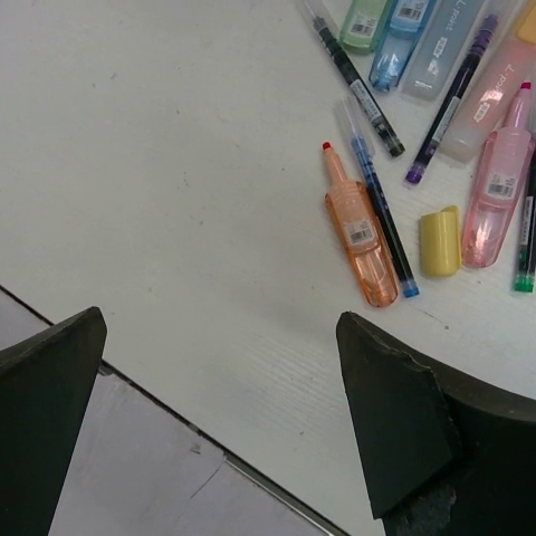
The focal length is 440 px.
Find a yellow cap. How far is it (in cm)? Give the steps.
Pixel: (440, 233)
Edge pixels: (439, 213), (442, 276)
Size in the image = sqrt((442 - 439)^2 + (276 - 213)^2) = 63 px
Physical size: about 3.9 cm
Distance = focal length * physical size / size in the image = 440 * 3.9 / 63 = 27.2 cm
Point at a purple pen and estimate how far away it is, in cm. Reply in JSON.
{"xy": [487, 30], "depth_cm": 27.4}
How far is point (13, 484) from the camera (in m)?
0.092
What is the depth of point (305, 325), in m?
0.307
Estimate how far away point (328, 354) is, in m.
0.302
